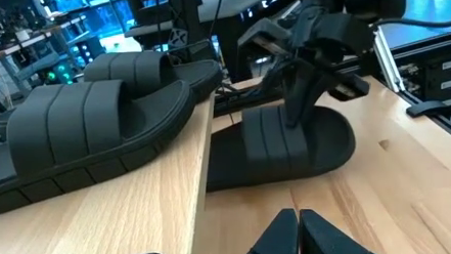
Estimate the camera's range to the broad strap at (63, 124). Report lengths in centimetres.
Roughly 23.3 centimetres from the viewpoint.

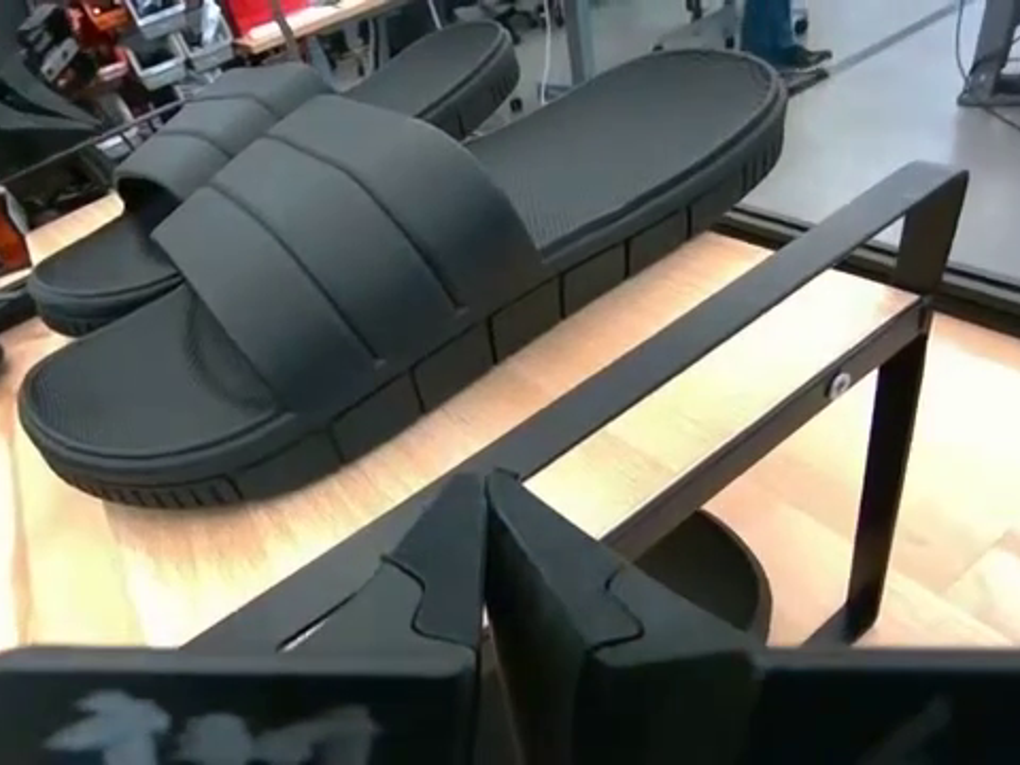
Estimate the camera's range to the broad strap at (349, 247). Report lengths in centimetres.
Roughly 16.4 centimetres from the viewpoint.

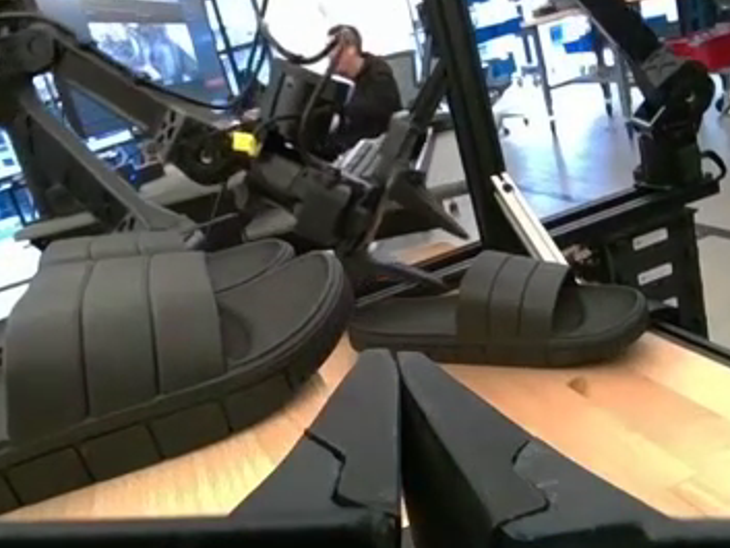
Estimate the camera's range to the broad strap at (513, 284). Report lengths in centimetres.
Roughly 53.6 centimetres from the viewpoint.

